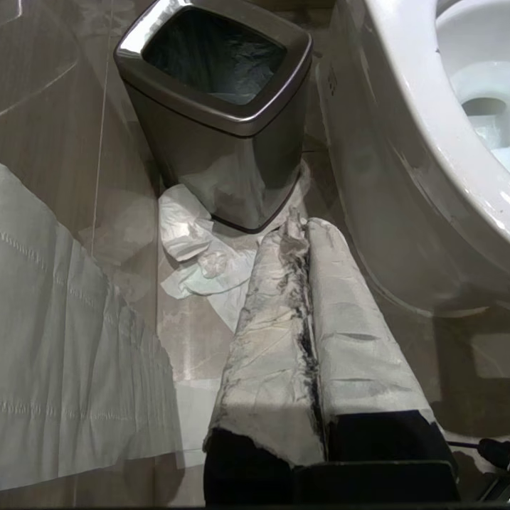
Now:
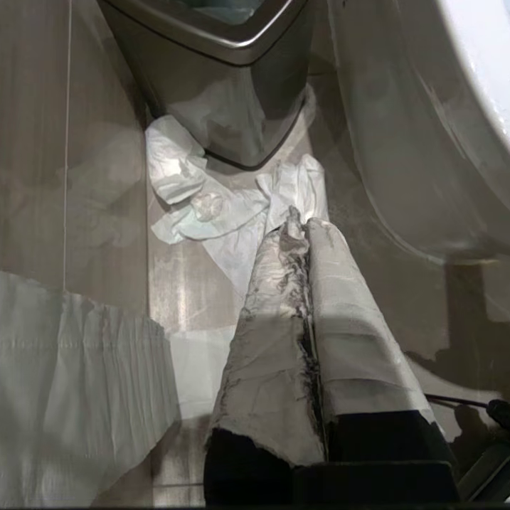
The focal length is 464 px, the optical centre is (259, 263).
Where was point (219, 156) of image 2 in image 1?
[224, 220]
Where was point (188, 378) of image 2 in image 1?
[192, 427]
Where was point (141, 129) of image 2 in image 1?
[155, 197]
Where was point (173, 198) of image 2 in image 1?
[182, 255]
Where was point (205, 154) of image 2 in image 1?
[211, 218]
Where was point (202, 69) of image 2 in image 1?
[211, 141]
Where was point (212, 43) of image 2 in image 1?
[221, 119]
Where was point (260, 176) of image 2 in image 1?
[261, 238]
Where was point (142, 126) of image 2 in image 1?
[156, 195]
